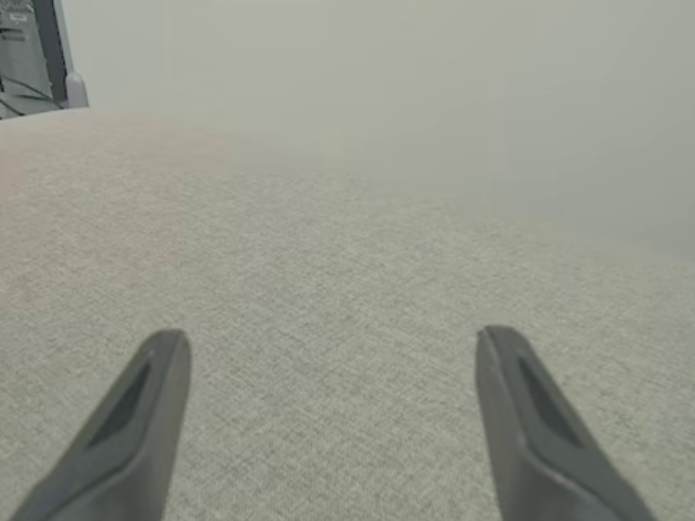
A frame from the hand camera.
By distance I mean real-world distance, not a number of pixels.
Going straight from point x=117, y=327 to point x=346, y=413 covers 8.6 cm.
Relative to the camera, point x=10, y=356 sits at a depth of 21.7 cm.
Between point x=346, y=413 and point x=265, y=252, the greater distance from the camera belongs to point x=265, y=252.
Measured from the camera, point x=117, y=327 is 22.9 cm away.
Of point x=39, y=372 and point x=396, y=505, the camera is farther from point x=39, y=372.
